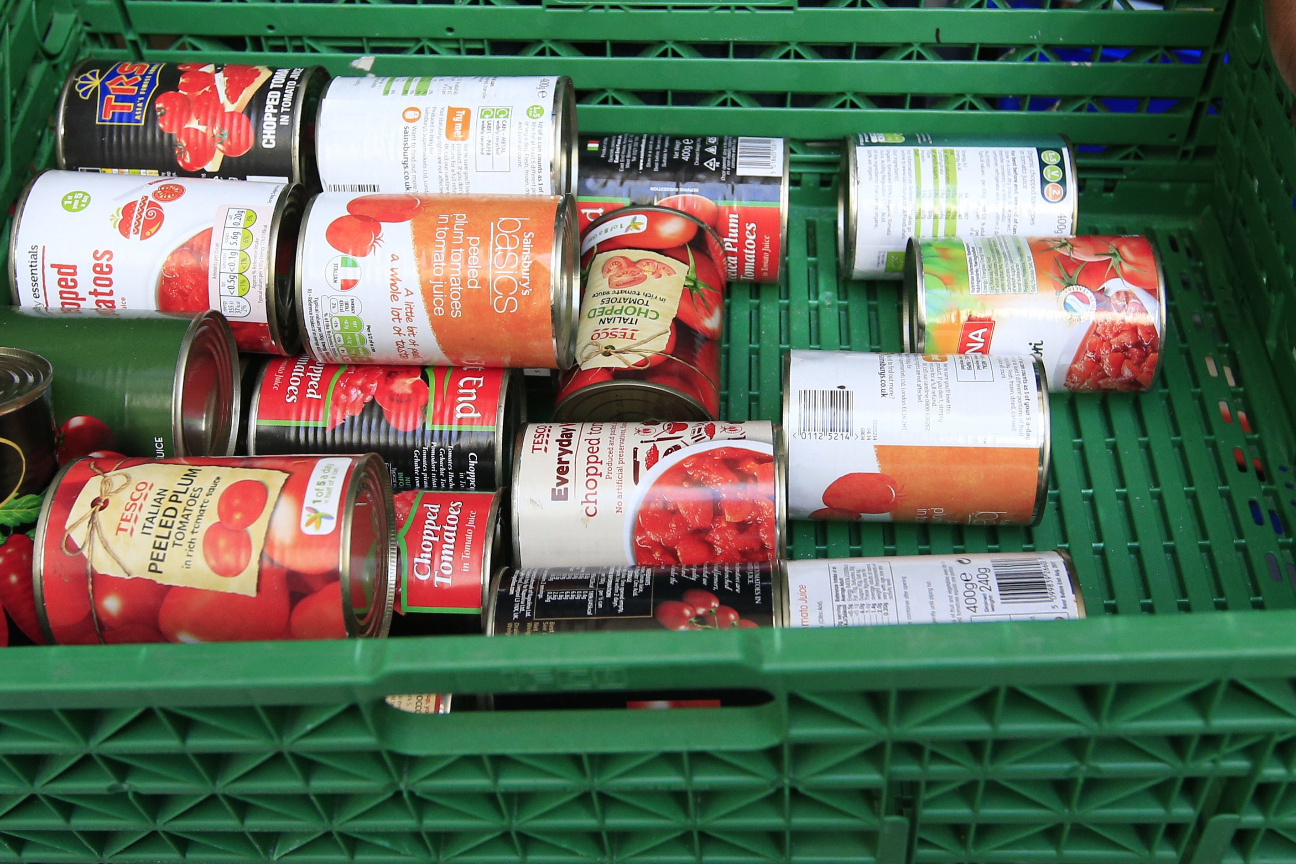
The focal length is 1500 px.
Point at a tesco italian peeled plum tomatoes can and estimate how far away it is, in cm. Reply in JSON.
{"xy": [213, 549], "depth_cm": 44.8}
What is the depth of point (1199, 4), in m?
0.65
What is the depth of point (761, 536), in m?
0.53
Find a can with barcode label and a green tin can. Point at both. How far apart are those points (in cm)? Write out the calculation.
Can with barcode label: pixel (929, 590), depth: about 48.2 cm
Green tin can: pixel (113, 372), depth: about 52.7 cm
Offset in the image plane: about 28.6 cm
Depth offset = 52.7 - 48.2 = 4.5 cm
Straight-line distance = sqrt(offset in the image plane^2 + depth offset^2) = sqrt(28.6^2 + 4.5^2) = 29.0 cm
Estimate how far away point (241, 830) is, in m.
0.43
